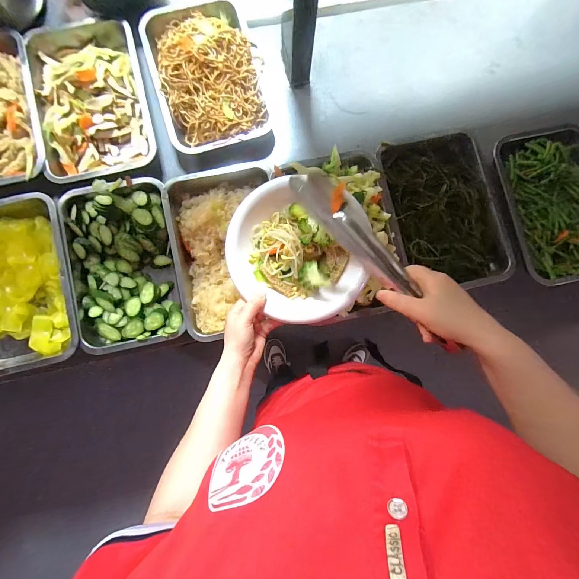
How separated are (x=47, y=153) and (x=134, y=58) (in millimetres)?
237

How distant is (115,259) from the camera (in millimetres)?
553

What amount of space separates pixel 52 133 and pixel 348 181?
545mm

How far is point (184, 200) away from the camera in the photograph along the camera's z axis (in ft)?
1.849

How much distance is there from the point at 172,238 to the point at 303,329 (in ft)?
2.830

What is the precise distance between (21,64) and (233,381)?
26.90 inches

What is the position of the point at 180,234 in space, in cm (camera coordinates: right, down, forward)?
(-19.9, -10.0, 54.2)

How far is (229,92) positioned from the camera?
53.9cm

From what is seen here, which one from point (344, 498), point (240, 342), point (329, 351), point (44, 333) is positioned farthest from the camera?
point (329, 351)

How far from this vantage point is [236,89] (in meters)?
0.543

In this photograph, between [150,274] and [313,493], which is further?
[150,274]

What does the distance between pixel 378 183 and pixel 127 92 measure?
50.5 cm

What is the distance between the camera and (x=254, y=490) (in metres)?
0.186

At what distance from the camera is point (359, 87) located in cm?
61.9

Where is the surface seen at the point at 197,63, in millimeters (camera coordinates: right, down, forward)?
(-163, -400, 526)

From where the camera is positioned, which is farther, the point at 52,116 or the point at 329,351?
the point at 329,351

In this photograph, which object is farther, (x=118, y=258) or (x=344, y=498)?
(x=118, y=258)

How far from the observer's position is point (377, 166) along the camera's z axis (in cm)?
55.6

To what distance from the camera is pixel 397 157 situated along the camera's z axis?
21.82 inches

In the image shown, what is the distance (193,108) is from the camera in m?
0.543

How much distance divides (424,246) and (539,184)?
26.2 centimetres

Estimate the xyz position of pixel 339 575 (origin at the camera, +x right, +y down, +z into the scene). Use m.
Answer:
(0.025, 0.145, 0.151)

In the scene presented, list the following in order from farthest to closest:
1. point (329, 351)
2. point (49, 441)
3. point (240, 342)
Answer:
1. point (329, 351)
2. point (49, 441)
3. point (240, 342)
